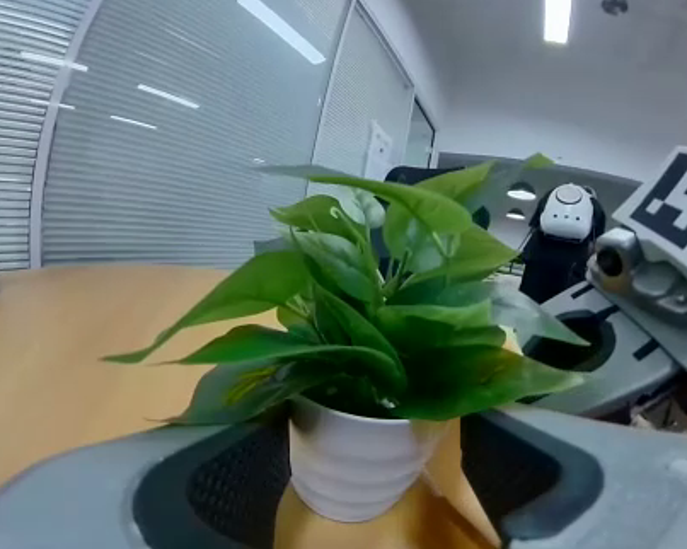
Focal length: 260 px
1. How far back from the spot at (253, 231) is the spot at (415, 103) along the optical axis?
3.8 feet behind.
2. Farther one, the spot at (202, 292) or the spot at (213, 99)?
I think the spot at (213, 99).
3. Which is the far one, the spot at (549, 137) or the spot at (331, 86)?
The spot at (549, 137) is more distant.
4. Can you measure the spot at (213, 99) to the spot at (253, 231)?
It comes to 1.9 feet.
